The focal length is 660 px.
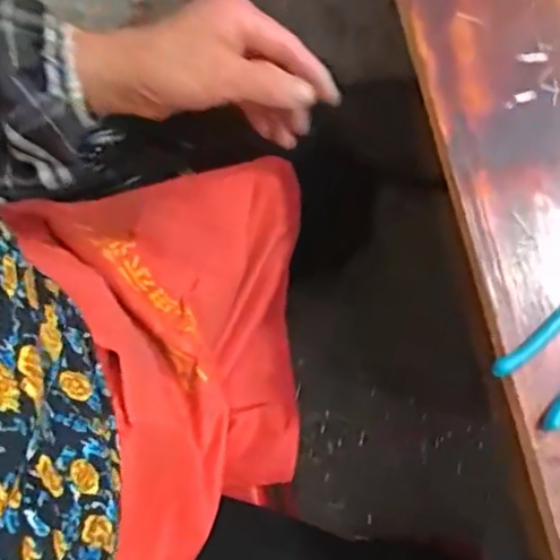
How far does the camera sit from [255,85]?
42.0 centimetres

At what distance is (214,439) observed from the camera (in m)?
0.490

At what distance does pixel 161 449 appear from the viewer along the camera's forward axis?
429mm

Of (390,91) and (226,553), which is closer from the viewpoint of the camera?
(226,553)

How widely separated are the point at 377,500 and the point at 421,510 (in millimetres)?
80

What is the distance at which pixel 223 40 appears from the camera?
1.368 feet

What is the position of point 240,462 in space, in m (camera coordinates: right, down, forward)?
(-0.037, 0.171, 0.606)

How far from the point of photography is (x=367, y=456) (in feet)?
3.723

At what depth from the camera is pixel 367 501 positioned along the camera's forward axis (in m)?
1.124

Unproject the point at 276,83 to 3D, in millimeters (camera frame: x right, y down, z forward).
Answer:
(-1, -122, 428)

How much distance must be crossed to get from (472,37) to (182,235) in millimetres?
281

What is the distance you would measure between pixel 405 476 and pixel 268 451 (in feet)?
1.946

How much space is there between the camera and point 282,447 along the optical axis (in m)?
0.604

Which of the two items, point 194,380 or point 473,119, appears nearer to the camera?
point 473,119

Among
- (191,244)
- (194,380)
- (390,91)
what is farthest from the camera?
(390,91)

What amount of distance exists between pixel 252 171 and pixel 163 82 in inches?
8.01

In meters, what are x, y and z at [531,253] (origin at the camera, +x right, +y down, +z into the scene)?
(0.151, -0.016, 0.386)

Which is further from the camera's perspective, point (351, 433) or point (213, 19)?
point (351, 433)

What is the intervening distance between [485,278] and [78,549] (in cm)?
26.2

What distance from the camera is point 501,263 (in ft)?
1.257

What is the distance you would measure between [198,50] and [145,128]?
819 millimetres

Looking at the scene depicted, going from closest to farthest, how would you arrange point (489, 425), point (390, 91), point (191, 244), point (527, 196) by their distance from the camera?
1. point (527, 196)
2. point (191, 244)
3. point (489, 425)
4. point (390, 91)

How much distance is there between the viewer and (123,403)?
15.85 inches
